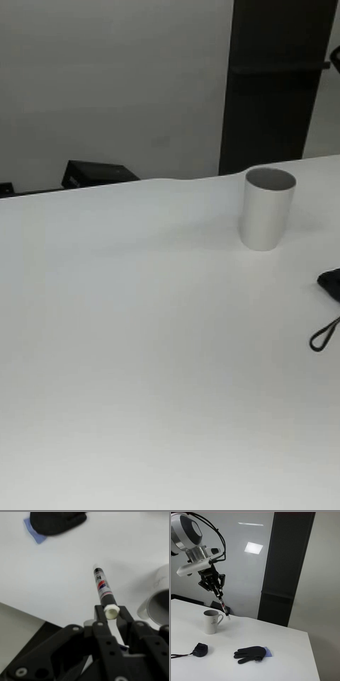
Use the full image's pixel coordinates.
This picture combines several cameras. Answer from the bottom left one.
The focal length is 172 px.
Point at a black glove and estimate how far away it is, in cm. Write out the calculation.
Location: (55, 523)
Edges: (30, 524), (81, 524)
Size in pixels = 81 - 30 = 51 px
True size ≈ 12.7 cm
Depth = focal length * true size / size in pixels = 172 * 12.7 / 51 = 42.8 cm
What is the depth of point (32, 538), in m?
0.486
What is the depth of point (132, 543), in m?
0.389
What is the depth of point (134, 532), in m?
0.375
